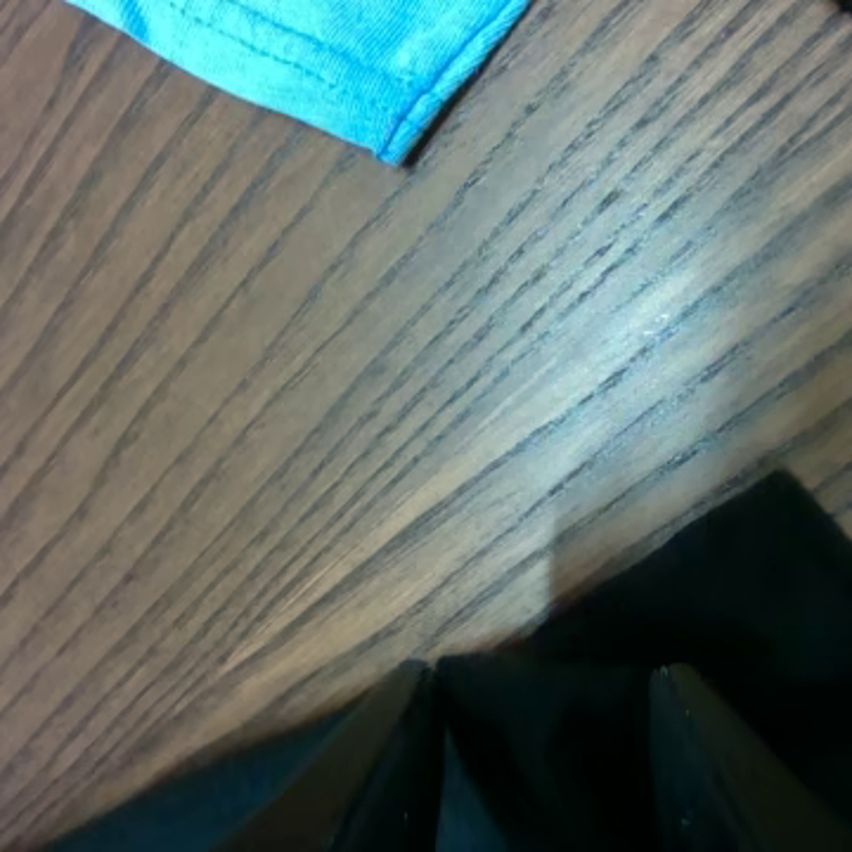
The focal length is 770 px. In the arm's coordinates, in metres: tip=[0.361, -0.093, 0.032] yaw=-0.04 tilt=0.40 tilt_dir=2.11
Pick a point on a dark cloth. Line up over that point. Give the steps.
Dark cloth: pixel (756, 602)
Going straight down, the gripper lands at: (595, 602)
Gap right in the picture ≈ 0.027 m
Gap up in the picture ≈ 0.002 m
Picture right, in the arm's axes = (cos(yaw), sin(yaw)) = (cos(-0.04), sin(-0.04)) = (0.999, -0.040)
Picture up, in the arm's axes = (-sin(yaw), cos(yaw)) = (0.040, 0.999)
Move = gap right × picture right + gap up × picture up = 0.027 × (0.999, -0.040) + 0.002 × (0.040, 0.999) = (0.027, 0.001) m
Target = tip + move = (0.361, -0.093) + (0.027, 0.001) = (0.388, -0.092) m
Distance to move = √(0.027² + 0.001²) = 0.027 m
Lined up already (within 0.02 m)? 0.027 ≥ 0.02, so no
